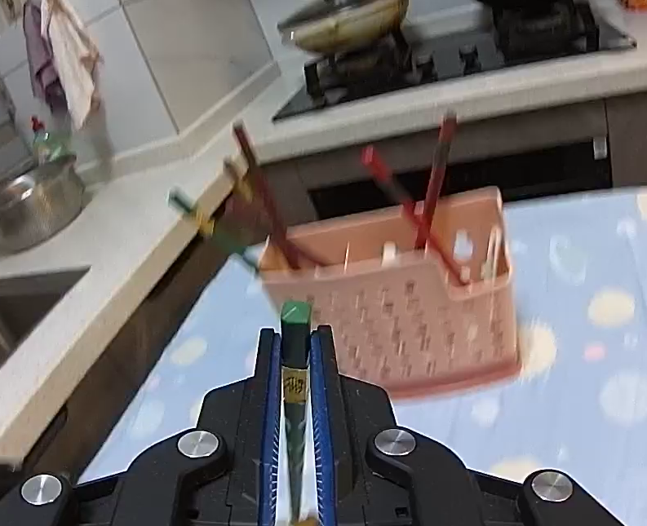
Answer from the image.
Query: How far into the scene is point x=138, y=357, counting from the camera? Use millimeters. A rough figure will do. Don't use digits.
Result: six hundred sixty-three millimetres
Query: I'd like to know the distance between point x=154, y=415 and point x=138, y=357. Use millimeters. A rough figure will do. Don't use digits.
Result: one hundred ninety-three millimetres
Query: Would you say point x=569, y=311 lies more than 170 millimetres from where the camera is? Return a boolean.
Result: true
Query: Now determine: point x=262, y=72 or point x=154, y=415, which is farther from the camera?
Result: point x=262, y=72
